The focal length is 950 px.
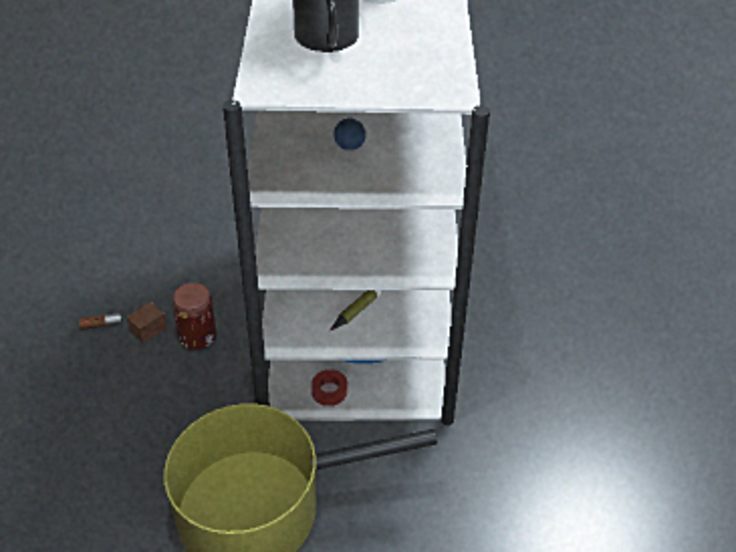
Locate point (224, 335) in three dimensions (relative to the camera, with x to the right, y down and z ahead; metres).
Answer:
(-0.238, 0.097, 1.630)

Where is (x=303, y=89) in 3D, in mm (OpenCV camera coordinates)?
(-75, -217, 1102)

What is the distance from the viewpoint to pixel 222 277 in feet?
5.655

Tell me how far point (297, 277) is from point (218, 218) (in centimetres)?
56.8

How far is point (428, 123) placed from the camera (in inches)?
51.32

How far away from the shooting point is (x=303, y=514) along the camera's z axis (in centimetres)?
131.9

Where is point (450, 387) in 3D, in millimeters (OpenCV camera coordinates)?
(124, 166, 1435)

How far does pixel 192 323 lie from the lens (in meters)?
1.553

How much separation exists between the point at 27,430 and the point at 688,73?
1.620 meters

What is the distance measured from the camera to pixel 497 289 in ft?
5.599

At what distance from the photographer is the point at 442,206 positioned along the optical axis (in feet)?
3.895

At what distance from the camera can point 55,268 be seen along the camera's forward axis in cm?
173.5

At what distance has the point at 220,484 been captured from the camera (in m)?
1.430

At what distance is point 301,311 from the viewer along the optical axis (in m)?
1.461

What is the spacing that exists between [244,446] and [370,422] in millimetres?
194

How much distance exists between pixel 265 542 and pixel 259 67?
615 millimetres

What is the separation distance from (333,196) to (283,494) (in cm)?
47.6
